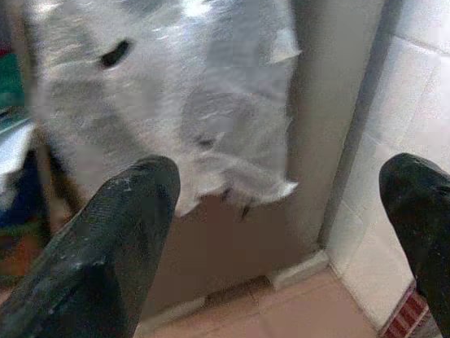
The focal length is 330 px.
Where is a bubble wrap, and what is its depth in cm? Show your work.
Position in the image: (194, 93)
Edges: (37, 87), (286, 87)
Apparent span = 286 - 37 = 249 px
Actual span ≈ 34.0 cm
Distance from the camera = focal length · actual span / apparent span = 330 · 34.0 / 249 = 45.1 cm
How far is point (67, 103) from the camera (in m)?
0.418
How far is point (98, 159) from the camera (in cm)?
46.2
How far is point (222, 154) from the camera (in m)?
0.486
